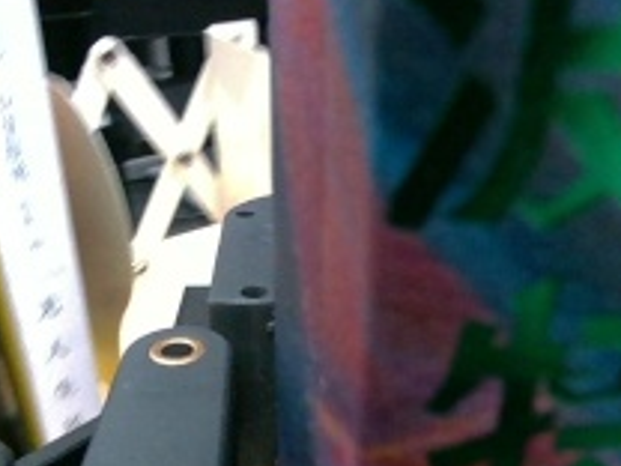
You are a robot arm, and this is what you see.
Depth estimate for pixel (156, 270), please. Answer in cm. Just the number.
40.6
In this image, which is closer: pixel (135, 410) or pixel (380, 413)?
pixel (380, 413)
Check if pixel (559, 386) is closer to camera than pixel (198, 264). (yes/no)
Yes
